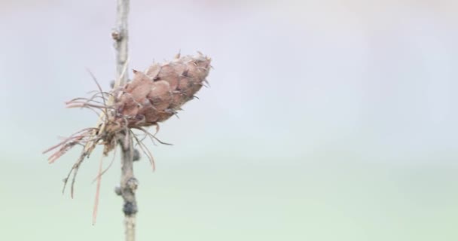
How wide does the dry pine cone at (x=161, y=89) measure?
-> 1.6 cm
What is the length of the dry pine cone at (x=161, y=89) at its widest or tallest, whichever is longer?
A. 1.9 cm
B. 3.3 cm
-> B. 3.3 cm
